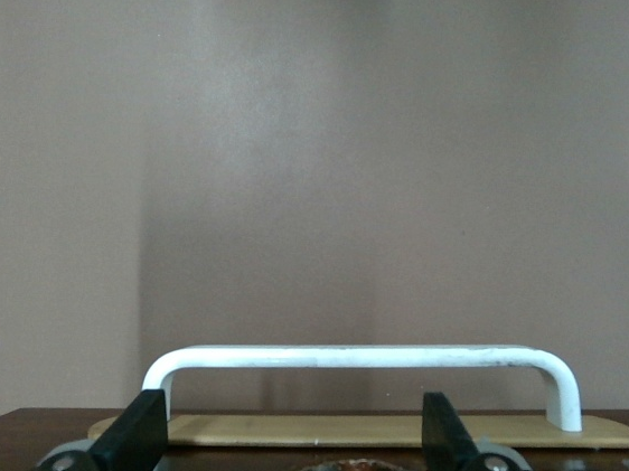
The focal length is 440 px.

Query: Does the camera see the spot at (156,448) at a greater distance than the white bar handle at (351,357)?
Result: No
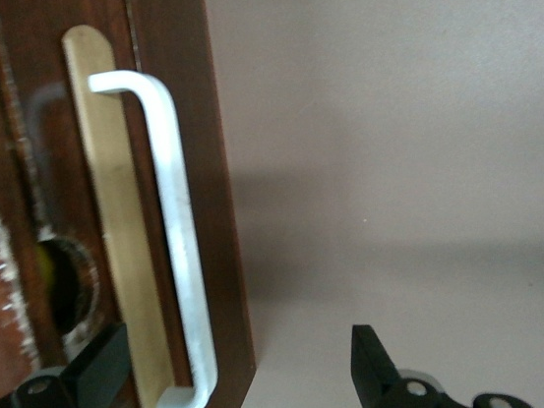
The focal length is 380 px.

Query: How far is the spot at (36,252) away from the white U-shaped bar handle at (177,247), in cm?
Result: 5.4cm
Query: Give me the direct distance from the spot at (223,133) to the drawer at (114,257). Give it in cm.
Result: 17.2cm
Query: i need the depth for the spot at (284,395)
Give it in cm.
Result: 35.7cm
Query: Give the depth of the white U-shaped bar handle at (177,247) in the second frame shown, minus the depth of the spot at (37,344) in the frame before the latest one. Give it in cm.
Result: -15.3cm
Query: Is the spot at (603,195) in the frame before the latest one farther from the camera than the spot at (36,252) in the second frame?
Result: Yes
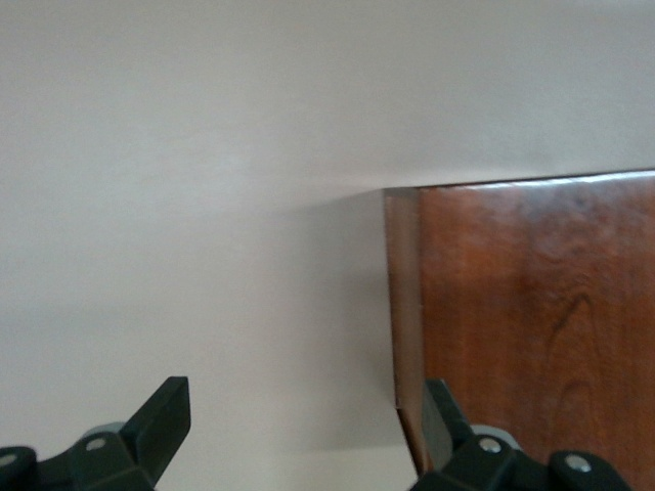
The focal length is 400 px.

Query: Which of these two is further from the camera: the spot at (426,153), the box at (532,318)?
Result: The spot at (426,153)
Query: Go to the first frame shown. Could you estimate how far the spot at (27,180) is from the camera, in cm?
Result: 32.5cm
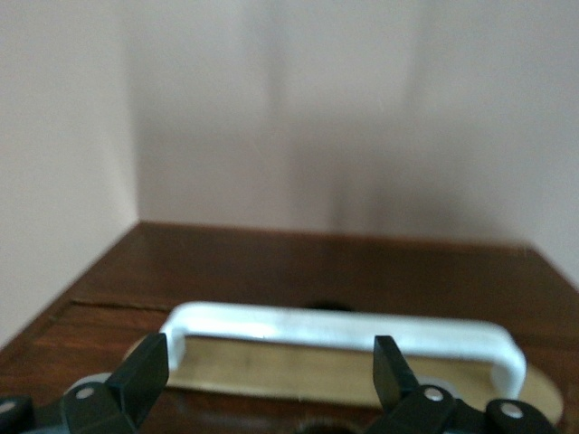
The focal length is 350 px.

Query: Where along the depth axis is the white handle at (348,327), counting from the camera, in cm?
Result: 15.8cm
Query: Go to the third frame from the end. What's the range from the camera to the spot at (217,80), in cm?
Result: 30.6cm
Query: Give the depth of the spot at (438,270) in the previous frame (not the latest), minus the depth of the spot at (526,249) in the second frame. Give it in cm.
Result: 9.8cm
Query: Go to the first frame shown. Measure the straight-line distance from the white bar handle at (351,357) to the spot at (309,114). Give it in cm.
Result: 18.9cm
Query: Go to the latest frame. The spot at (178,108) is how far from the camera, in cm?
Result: 27.1cm
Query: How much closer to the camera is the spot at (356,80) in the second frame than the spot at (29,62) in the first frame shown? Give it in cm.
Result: 4.9cm
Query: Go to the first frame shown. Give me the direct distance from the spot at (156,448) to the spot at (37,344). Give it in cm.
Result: 23.5cm
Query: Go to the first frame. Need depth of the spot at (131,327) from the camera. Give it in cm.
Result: 31.7cm
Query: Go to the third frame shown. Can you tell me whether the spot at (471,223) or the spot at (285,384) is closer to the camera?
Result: The spot at (471,223)
